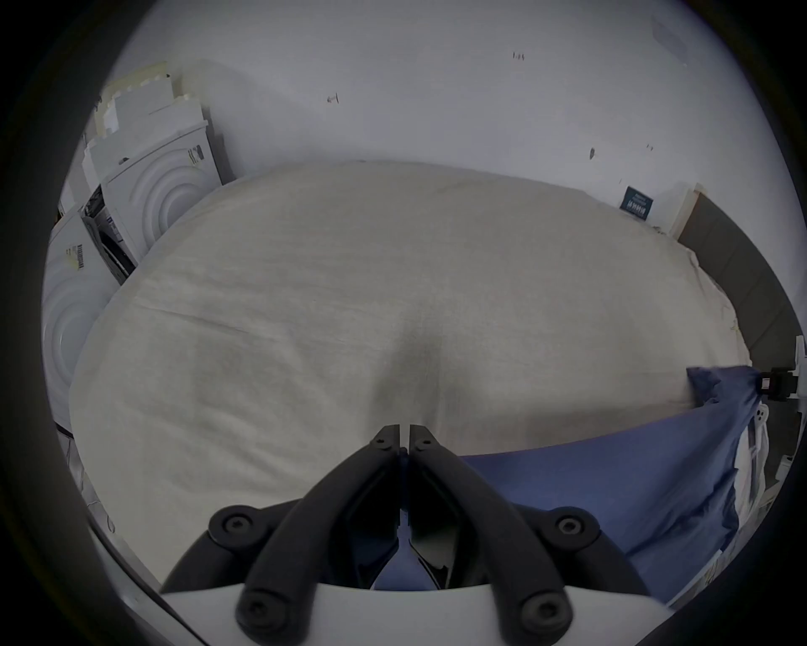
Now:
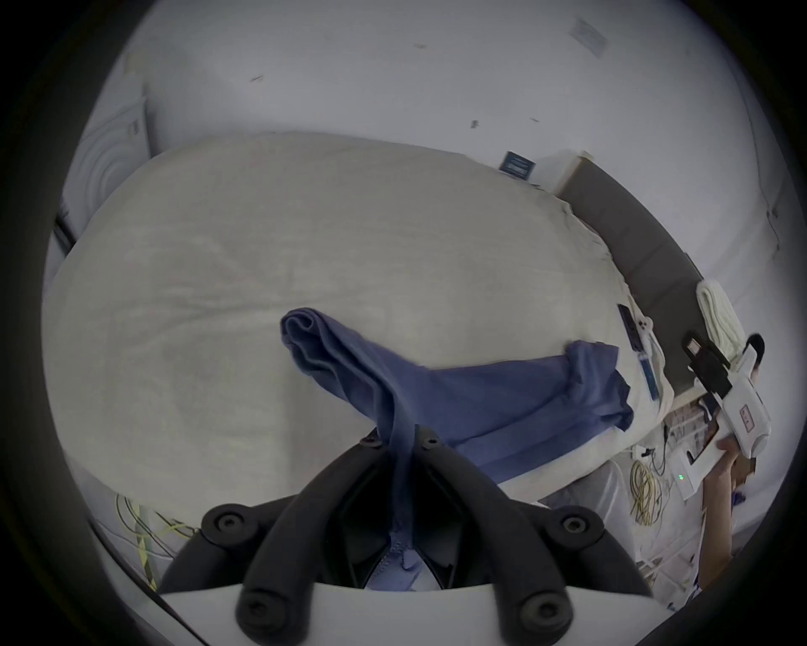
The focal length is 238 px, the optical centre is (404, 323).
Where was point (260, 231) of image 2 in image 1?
[361, 330]
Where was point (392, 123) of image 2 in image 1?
[503, 151]
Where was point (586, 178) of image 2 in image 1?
[705, 217]
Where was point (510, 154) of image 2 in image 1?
[629, 190]
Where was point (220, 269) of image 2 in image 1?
[294, 403]
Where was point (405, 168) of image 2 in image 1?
[540, 214]
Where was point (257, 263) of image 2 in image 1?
[361, 403]
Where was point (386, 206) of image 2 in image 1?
[546, 285]
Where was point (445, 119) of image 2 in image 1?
[561, 148]
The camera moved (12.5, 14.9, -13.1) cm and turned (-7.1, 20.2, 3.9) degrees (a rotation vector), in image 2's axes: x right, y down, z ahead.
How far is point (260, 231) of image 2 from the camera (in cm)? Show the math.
In image 1: (361, 330)
Lens distortion: too large to triangulate
Depth by eye ≈ 35.7 cm
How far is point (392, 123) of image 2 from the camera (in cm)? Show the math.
In image 1: (503, 151)
Lens distortion: too large to triangulate
Depth by eye ≈ 78.9 cm
